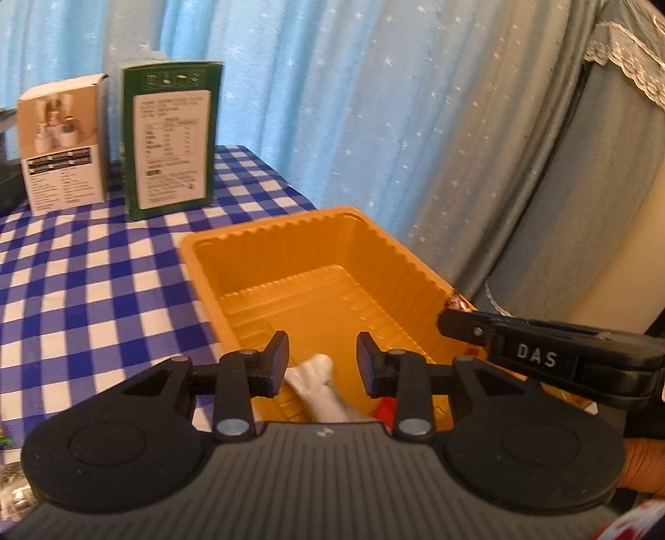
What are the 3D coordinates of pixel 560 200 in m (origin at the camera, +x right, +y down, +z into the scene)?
(0.792, -0.210, 0.803)

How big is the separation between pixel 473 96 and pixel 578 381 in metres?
0.989

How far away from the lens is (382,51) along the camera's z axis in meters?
0.607

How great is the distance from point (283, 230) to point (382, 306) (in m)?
0.136

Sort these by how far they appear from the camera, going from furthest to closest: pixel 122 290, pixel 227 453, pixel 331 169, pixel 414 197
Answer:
pixel 414 197 > pixel 331 169 > pixel 122 290 > pixel 227 453

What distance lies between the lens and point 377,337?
1.002 ft

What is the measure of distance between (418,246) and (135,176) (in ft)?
3.405

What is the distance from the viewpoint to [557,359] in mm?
91

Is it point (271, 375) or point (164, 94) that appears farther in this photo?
point (164, 94)

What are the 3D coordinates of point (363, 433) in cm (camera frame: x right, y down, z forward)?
(0.8, 3.6, 5.8)

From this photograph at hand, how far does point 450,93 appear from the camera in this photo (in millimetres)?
756

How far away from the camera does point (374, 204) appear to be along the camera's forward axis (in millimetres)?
885

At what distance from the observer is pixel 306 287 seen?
0.339 m

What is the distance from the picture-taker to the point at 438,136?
2.816 feet

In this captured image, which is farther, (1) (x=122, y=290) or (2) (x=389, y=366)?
(1) (x=122, y=290)

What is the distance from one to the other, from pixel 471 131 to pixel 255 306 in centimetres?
93.2

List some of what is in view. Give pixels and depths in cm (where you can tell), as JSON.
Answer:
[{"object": "blue-and-white checked tablecloth", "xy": [83, 270], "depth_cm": 27.1}, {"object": "green carton", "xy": [170, 137], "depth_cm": 32.3}, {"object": "white wrapped snack", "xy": [320, 386], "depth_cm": 22.3}, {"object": "white box", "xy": [62, 145]}]

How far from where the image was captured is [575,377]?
8.1cm
